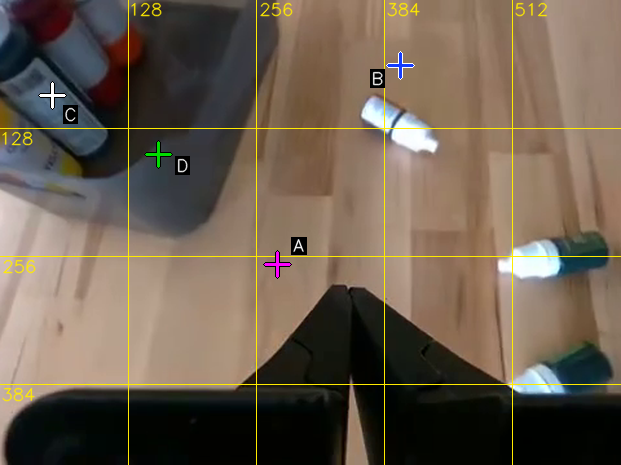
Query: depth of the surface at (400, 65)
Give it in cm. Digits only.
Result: 27.4
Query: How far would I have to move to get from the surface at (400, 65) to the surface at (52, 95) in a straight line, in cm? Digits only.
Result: 20.6
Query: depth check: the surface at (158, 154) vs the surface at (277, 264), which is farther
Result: surface at (277, 264)
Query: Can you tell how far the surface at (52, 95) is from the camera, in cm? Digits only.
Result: 22.1
